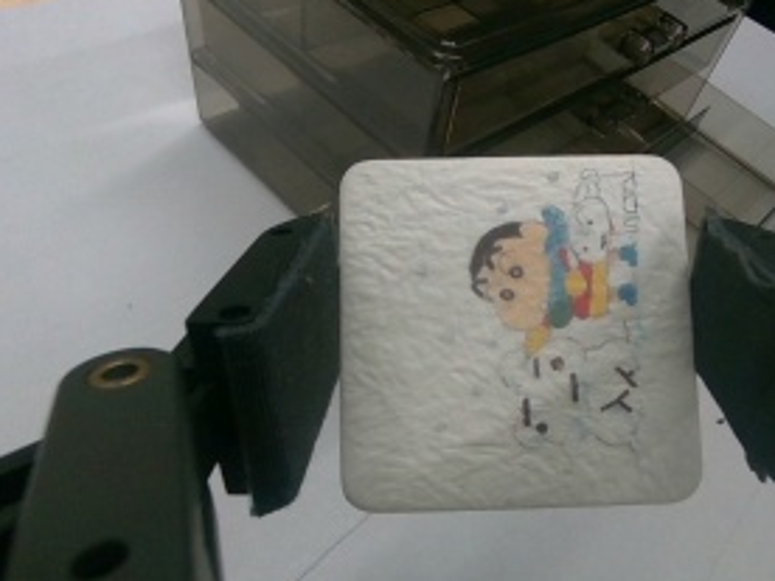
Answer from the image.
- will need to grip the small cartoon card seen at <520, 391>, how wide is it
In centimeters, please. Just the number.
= 5.3
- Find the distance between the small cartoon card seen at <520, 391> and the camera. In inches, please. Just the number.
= 3.6
